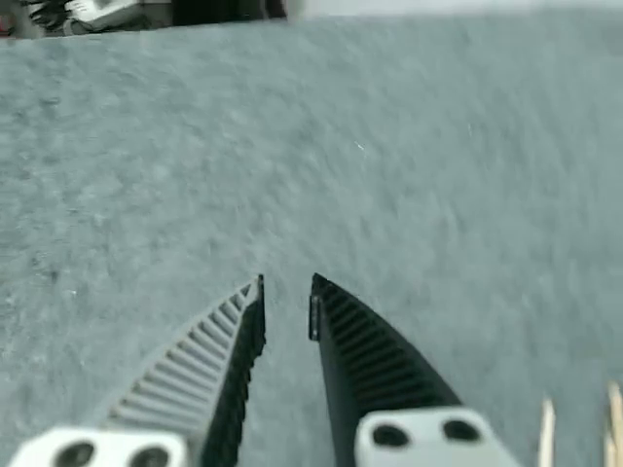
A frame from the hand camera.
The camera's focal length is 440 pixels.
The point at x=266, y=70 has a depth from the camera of 0.28 meters.
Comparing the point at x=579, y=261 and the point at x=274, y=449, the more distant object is the point at x=579, y=261.
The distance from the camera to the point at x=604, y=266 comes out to 0.28 meters.
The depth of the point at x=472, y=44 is 0.30 meters.
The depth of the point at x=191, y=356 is 0.10 meters.
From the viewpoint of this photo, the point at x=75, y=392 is 0.21 meters away.
